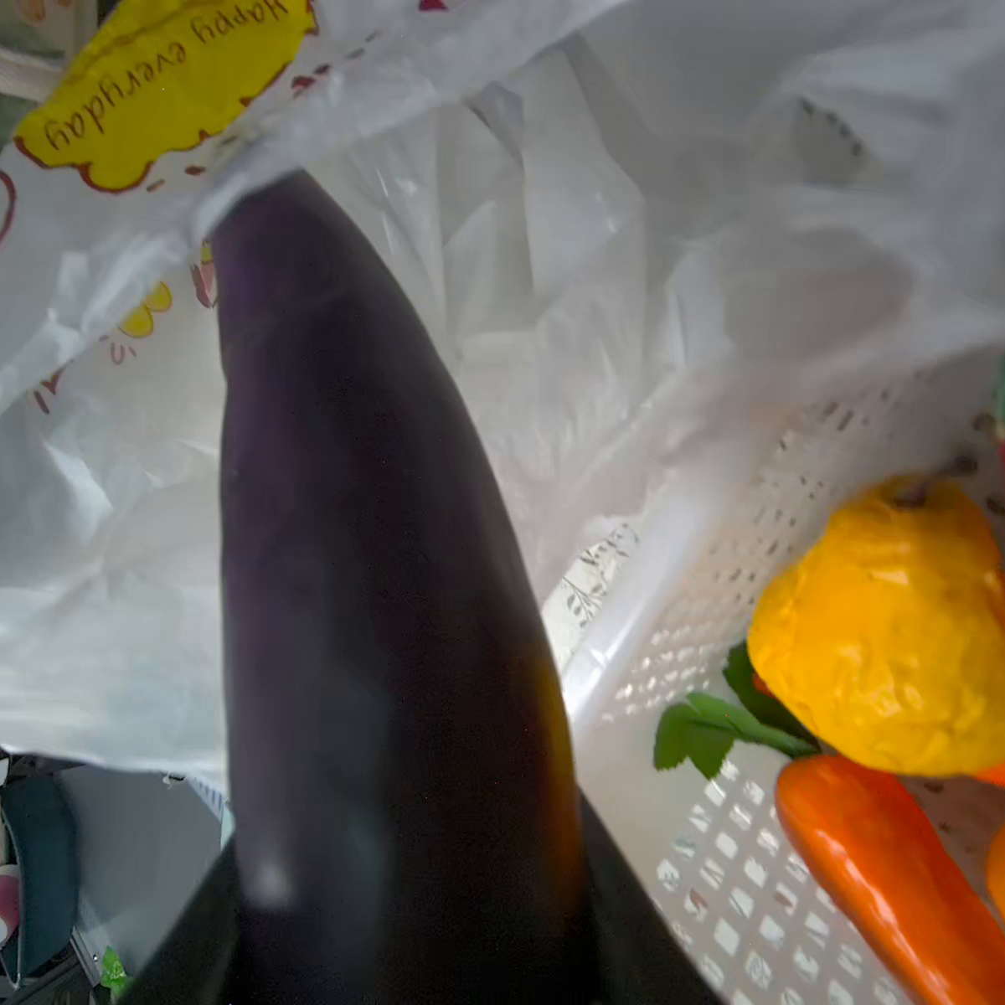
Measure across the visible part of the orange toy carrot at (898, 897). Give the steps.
Actual span ≈ 3.3 cm
Edge pixels: (857, 927), (952, 861)
Span in pixels = √((952 − 857)² + (927 − 861)²) = 116 px
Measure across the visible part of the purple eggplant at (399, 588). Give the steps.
Actual span ≈ 4.3 cm
Edge pixels: (222, 593), (528, 585)
Span in pixels = √((528 − 222)² + (593 − 585)²) = 306 px
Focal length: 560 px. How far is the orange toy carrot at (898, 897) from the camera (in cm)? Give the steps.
Depth = focal length × actual span ÷ span in pixels = 560 × 3.3 ÷ 116 = 15.9 cm
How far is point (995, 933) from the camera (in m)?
0.157
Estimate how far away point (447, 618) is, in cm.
7.1
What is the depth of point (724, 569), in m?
0.169
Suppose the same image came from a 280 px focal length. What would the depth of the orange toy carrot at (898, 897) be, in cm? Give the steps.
Depth = focal length × actual span ÷ span in pixels = 280 × 3.3 ÷ 116 = 8.0 cm
